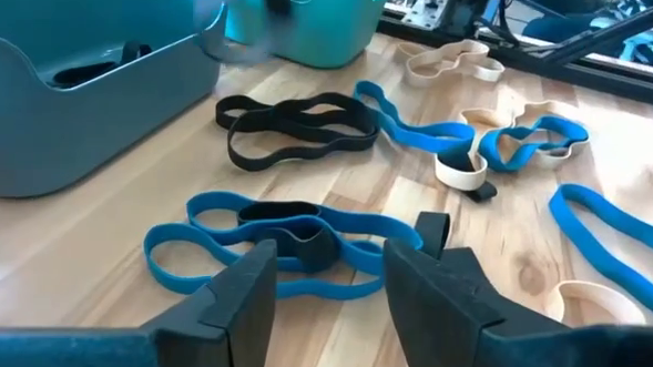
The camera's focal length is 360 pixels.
- Is the slate basket at (34, 129) within 50 centimetres of the gripper's fingertips in a straight line?
- Yep.
- Is the tool center point of the end effector to the left of the teal basket at (337, 16)?
- Yep.
- With the slate basket at (34, 129) as the reference, is the teal basket at (337, 16) down or up on screen?
- Up.
